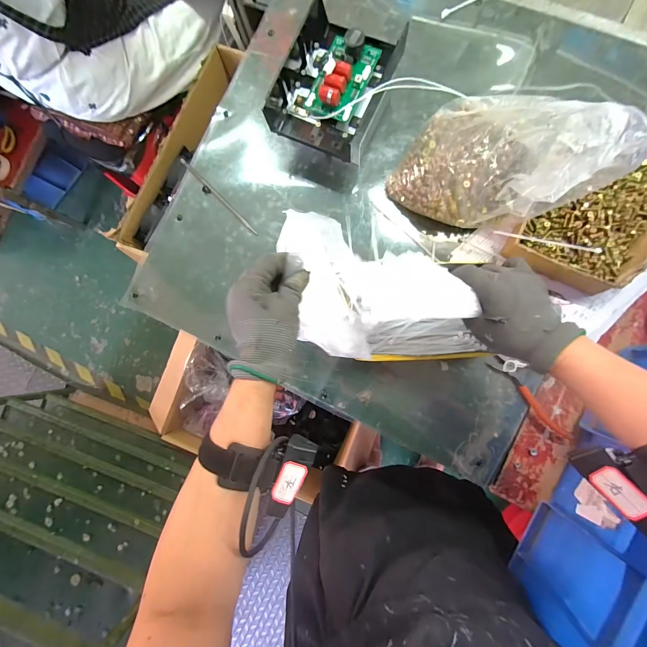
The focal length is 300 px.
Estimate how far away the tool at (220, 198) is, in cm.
51.2
